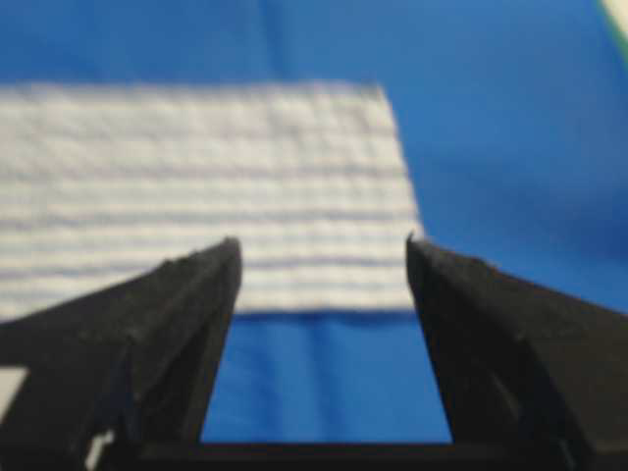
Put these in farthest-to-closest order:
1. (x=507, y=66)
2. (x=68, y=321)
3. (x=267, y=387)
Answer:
(x=507, y=66) > (x=267, y=387) > (x=68, y=321)

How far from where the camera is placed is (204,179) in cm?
34.7

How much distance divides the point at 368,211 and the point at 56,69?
20.2cm

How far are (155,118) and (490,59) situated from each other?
0.222 metres

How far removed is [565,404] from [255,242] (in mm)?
270

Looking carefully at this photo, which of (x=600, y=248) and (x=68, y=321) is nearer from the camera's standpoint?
(x=68, y=321)

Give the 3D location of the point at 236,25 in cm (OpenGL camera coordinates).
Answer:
(-4.2, 13.2, -39.8)

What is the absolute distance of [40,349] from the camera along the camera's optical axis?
79mm

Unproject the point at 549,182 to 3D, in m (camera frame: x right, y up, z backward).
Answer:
(0.150, 0.030, -0.378)

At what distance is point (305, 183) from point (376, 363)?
0.108m

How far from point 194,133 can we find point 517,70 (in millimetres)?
217

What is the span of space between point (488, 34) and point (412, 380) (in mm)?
246

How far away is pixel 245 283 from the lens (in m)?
0.323

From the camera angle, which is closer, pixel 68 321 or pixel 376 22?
pixel 68 321

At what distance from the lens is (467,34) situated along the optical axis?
1.379 feet

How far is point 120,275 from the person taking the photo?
0.318 meters

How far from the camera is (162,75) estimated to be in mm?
375

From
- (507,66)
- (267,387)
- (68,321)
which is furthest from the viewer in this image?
(507,66)

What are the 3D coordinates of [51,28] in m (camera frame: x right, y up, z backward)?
(-0.153, 0.123, -0.379)

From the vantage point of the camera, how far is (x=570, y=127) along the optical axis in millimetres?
398

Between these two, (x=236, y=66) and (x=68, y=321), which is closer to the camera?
(x=68, y=321)

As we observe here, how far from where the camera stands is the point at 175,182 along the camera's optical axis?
0.345 metres

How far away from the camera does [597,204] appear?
14.77 inches
